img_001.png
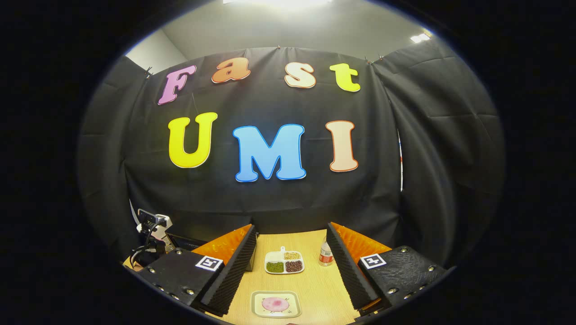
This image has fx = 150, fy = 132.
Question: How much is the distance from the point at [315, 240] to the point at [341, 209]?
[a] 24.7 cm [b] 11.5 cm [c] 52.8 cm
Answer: a

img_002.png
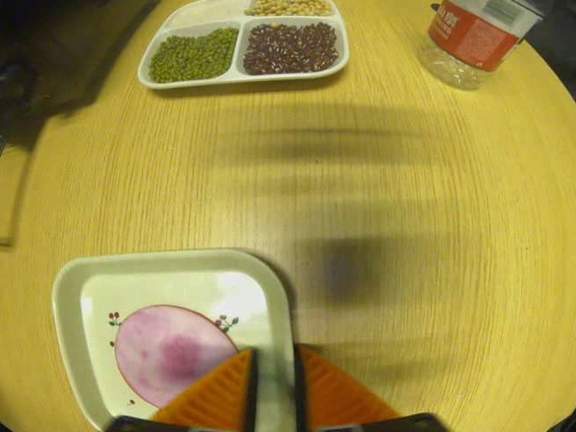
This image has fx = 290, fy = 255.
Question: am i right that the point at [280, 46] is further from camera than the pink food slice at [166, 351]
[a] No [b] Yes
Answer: b

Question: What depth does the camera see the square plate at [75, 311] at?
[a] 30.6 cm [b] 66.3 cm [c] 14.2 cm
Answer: c

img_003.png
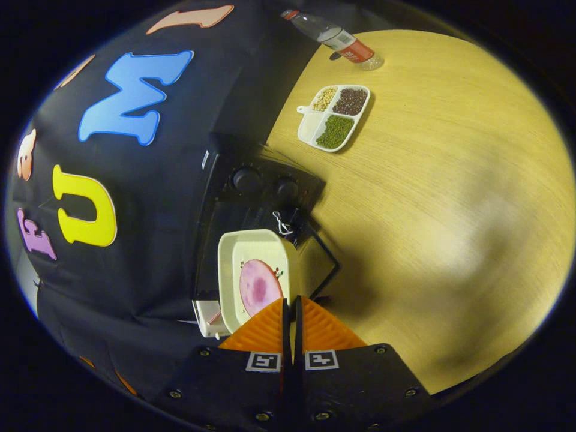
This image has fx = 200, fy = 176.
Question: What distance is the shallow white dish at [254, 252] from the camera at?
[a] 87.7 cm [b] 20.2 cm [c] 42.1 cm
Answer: b

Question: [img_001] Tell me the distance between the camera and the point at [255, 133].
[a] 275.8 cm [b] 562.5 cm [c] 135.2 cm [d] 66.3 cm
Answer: d

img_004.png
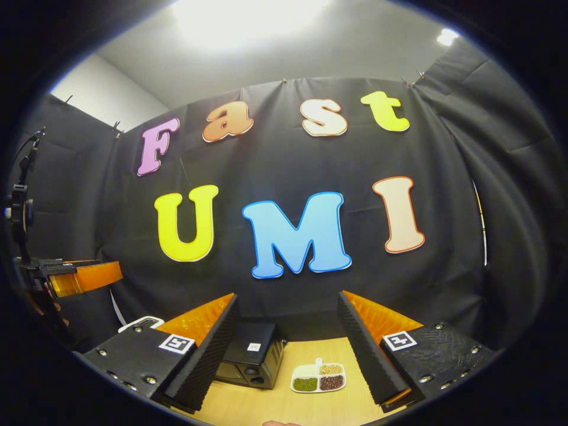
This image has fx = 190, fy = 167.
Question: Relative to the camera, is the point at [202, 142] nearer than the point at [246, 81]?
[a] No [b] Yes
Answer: b

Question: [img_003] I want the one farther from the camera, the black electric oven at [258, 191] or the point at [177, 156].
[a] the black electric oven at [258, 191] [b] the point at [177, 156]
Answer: b

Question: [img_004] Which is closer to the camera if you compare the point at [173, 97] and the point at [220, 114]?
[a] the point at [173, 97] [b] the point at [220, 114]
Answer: b

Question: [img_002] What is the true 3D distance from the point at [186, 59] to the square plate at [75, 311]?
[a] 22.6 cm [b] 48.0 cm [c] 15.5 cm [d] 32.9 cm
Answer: a

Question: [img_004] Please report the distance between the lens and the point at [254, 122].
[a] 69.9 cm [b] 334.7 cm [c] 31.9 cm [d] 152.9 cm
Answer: a

